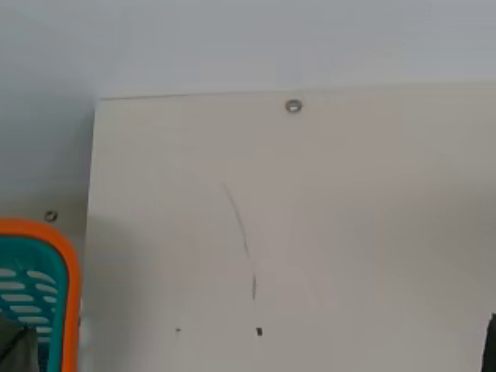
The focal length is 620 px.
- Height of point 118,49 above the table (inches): 2.2
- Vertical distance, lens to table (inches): 16.4
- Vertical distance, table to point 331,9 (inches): 3.2
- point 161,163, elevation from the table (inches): 0.0
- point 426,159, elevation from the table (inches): 0.0
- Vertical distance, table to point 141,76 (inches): 1.0
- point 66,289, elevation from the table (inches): 2.5
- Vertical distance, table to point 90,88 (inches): 0.6
